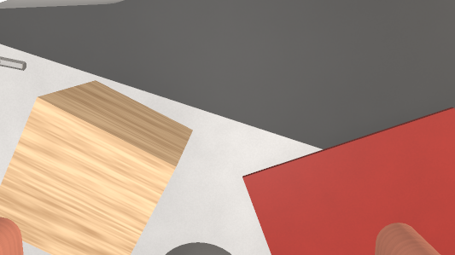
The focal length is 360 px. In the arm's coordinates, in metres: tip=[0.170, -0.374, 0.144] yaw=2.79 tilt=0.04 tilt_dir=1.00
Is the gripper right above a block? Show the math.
Block: at (89, 173)
Where the gripper would land: (211, 165)
Offset right in the picture ≈ -0.038 m
Offset up in the picture ≈ 0.015 m (measured parallel to the ground, though from here the point appears below the landing spot)
Picture right, in the arm's axes = (cos(yaw), sin(yaw)) = (cos(2.79), sin(2.79)) = (-0.939, 0.344)
Picture up, in the arm's axes = (-sin(yaw), cos(yaw)) = (-0.344, -0.939)
Move = offset right * picture right + offset up * picture up = -0.038 * (-0.939, 0.344) + 0.015 * (-0.344, -0.939) = (0.031, -0.027) m
Goal = tip + move = (0.170, -0.374) + (0.031, -0.027) = (0.201, -0.401) m
Length of the move = sqrt(0.031^2 + (-0.027)^2) = 0.041 m
Lined up (within 0.02 m)? 0.041 >= 0.02, so no
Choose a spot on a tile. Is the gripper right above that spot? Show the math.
Tile: at (372, 194)
Where the gripper would land: (211, 165)
Offset right in the picture ≈ 0.079 m
Offset up in the picture ≈ -0.014 m
Picture right, in the arm's axes = (cos(yaw), sin(yaw)) = (cos(2.79), sin(2.79)) = (-0.939, 0.344)
Picture up, in the arm's axes = (-sin(yaw), cos(yaw)) = (-0.344, -0.939)
Move = offset right * picture right + offset up * picture up = 0.079 * (-0.939, 0.344) + (-0.014) * (-0.344, -0.939) = (-0.069, 0.040) m
Goal = tip + move = (0.170, -0.374) + (-0.069, 0.040) = (0.101, -0.334) m
Length of the move = sqrt((-0.069)^2 + 0.040^2) = 0.080 m
Lined up (within 0.02 m)? 0.080 >= 0.02, so no
